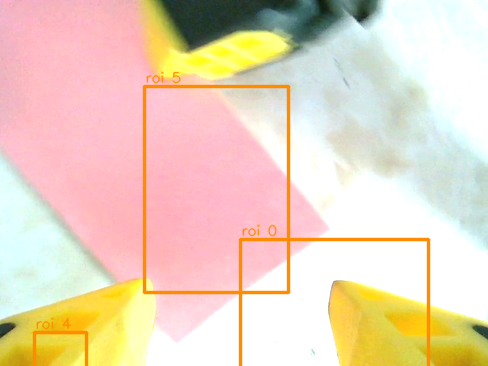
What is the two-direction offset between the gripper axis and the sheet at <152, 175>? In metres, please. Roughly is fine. left: 0.05 / up: 0.01
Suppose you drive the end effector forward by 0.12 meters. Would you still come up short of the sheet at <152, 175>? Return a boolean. False
